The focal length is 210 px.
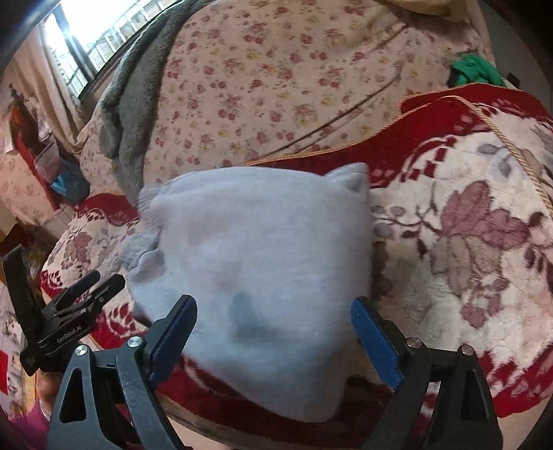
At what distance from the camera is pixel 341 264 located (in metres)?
0.144

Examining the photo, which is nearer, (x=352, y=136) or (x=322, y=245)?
(x=322, y=245)

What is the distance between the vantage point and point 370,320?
0.284 ft

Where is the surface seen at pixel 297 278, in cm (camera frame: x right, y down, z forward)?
(1.6, 2.7, 14.0)

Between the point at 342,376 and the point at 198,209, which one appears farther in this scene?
the point at 198,209

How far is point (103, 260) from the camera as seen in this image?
50.5cm

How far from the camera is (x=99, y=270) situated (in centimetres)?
47.2

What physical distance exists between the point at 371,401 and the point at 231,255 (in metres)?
0.192

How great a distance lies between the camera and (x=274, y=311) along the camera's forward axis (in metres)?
0.133

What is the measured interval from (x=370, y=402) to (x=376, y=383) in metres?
0.021

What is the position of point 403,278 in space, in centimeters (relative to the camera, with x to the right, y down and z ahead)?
(15.2, 4.7, 21.1)

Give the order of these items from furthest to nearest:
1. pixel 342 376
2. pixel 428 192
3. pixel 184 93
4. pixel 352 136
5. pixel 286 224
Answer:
1. pixel 184 93
2. pixel 352 136
3. pixel 428 192
4. pixel 286 224
5. pixel 342 376

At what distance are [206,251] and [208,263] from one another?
11 mm

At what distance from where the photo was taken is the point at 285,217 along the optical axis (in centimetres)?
16.1

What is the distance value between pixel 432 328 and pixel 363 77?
18.79 inches

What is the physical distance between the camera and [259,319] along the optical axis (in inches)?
5.25

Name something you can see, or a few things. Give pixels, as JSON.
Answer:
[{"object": "green cloth", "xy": [474, 69]}, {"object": "window", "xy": [90, 38]}]

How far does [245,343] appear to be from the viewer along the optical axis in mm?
126
